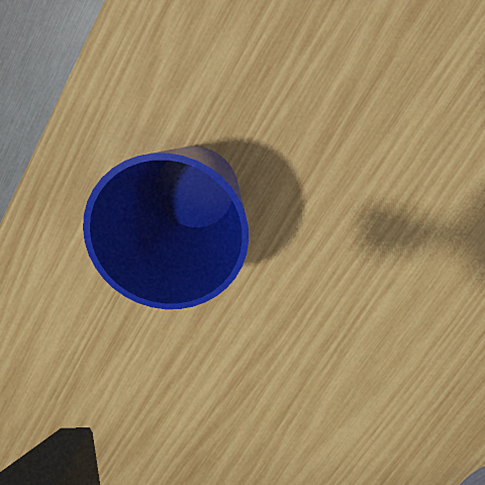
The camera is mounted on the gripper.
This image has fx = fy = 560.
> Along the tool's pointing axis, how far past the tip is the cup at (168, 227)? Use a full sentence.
The remaining forward travel before the fingers are even with the cup at (168, 227) is 230mm.
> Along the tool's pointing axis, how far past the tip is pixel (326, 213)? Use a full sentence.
The remaining forward travel before the fingers are even with pixel (326, 213) is 246mm.
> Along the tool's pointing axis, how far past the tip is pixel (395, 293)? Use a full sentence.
The remaining forward travel before the fingers are even with pixel (395, 293) is 247mm.
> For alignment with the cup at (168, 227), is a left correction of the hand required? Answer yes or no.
Yes
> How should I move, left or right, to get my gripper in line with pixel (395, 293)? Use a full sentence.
With the gripper as reference, pixel (395, 293) sits to the right.
